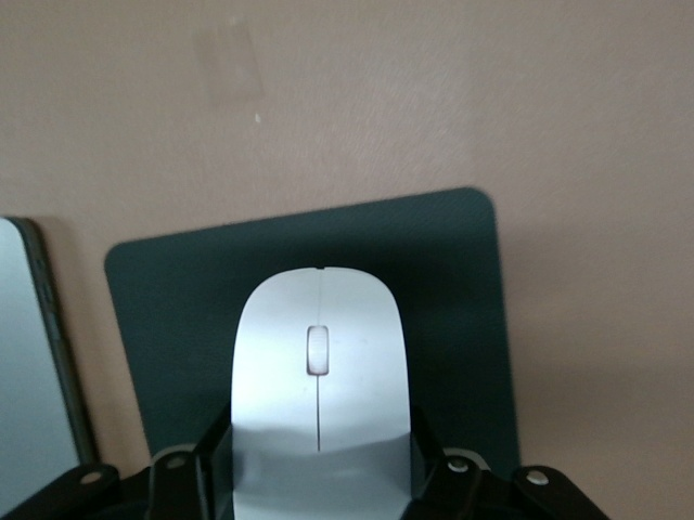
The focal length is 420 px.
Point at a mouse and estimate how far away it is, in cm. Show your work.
Position in the image: (321, 390)
Edges: (231, 393), (408, 393)
Apparent size = 408 - 231 = 177 px
Real size: about 5.7 cm
Depth = focal length * real size / apparent size = 420 * 5.7 / 177 = 13.5 cm
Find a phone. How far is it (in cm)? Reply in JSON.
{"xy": [47, 439], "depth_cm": 17.7}
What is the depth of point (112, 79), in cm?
16.3
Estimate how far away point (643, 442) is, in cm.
17.5
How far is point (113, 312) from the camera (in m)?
0.178
